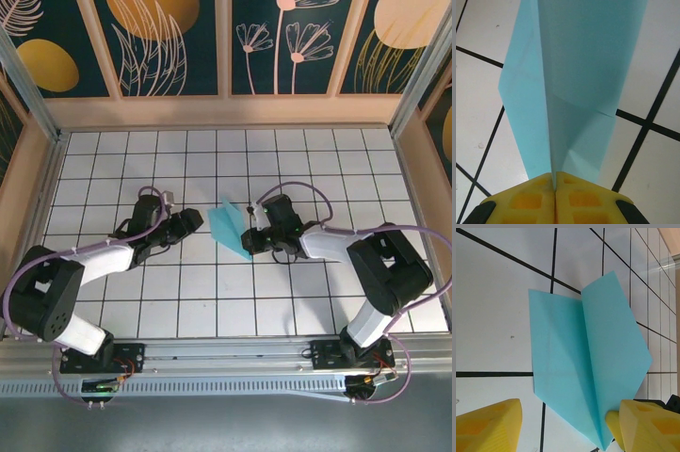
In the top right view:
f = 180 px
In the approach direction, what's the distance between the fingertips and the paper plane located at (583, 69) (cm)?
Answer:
5.3 cm
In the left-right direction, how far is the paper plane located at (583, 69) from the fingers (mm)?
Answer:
right: 19 mm
